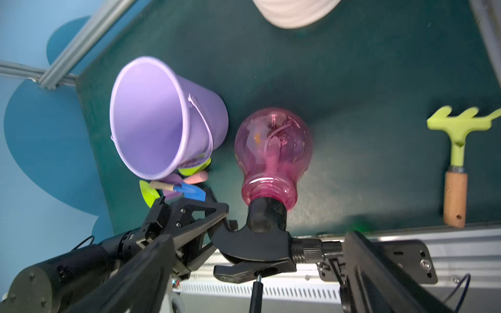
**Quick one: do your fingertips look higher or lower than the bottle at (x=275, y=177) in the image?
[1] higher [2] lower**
2

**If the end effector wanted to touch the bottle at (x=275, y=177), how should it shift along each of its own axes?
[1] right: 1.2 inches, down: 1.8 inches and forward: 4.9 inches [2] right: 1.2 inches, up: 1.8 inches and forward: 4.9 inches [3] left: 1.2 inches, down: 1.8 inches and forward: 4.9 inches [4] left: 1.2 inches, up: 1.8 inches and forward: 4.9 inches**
1

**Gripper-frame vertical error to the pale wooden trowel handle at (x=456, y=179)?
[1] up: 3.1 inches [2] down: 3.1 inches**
2

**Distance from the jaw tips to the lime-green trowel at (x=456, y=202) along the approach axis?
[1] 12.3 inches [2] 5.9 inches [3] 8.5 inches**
2

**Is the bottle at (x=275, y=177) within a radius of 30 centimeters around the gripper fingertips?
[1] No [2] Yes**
2

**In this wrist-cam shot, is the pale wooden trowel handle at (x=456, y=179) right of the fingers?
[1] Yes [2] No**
1

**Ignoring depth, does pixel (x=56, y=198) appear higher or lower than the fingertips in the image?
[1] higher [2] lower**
1

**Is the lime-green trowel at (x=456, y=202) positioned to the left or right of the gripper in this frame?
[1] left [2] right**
2

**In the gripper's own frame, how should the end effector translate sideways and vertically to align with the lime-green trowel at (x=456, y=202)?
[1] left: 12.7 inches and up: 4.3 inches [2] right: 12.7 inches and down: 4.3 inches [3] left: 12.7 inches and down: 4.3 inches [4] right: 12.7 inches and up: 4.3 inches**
2

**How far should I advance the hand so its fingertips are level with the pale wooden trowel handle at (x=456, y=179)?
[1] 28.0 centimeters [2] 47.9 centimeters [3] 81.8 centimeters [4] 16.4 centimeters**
4

